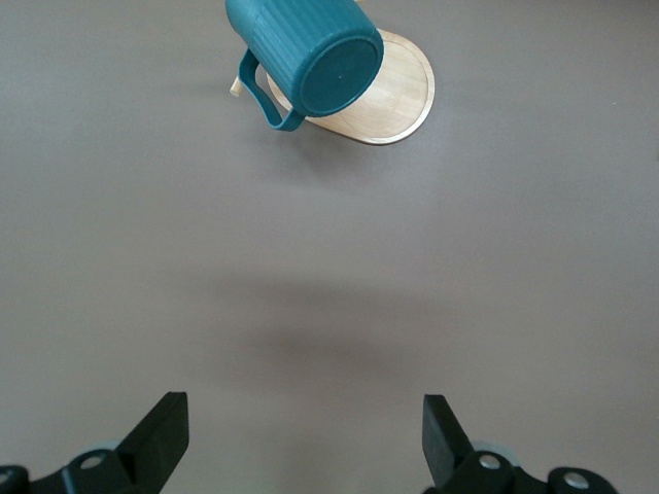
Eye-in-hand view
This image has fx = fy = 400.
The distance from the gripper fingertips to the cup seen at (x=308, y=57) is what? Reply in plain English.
Right now, the cup seen at (x=308, y=57) is 21.0 centimeters from the gripper tips.
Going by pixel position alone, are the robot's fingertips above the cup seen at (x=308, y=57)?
No.
